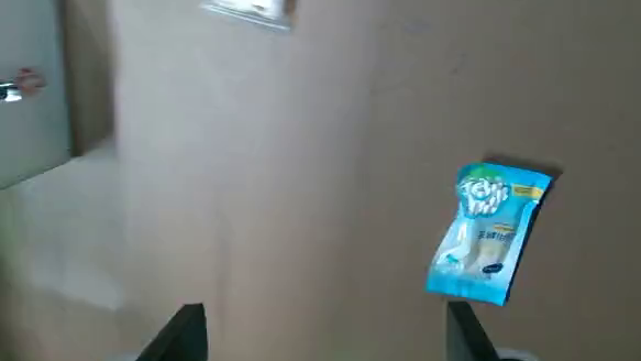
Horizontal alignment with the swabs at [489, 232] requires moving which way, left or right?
Right
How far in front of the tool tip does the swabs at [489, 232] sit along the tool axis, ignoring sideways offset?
29.7cm
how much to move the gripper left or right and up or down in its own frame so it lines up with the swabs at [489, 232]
15.4cm right, then 6.0cm down
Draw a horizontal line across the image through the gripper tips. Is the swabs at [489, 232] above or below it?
Above
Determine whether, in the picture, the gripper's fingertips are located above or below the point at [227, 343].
Above
